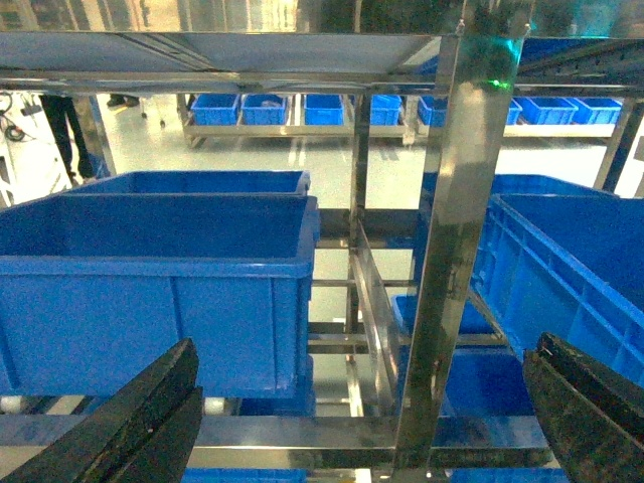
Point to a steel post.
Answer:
(453, 253)

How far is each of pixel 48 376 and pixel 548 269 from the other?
1.895 feet

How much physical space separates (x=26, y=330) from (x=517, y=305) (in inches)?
22.99

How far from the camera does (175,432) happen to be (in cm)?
8.7

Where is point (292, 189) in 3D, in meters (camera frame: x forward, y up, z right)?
(0.997, 0.154, -0.097)

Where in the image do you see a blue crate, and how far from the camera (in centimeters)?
(162, 292), 40.9 centimeters

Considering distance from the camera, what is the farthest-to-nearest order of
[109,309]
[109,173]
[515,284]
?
[109,173], [515,284], [109,309]

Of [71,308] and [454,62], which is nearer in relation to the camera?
[454,62]

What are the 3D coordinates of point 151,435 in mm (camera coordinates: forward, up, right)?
(78, -35, -35)

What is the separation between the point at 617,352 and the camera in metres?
0.34

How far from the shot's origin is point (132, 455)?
7.2 cm

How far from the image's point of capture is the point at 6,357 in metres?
0.44

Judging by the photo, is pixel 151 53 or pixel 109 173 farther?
pixel 109 173

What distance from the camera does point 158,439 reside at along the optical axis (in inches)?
3.17

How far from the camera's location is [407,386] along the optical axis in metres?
0.36

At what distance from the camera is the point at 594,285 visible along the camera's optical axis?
373 millimetres

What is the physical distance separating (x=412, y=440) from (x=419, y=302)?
6.75 inches

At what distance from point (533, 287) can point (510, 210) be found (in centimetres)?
12.5

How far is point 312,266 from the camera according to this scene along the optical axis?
404 millimetres
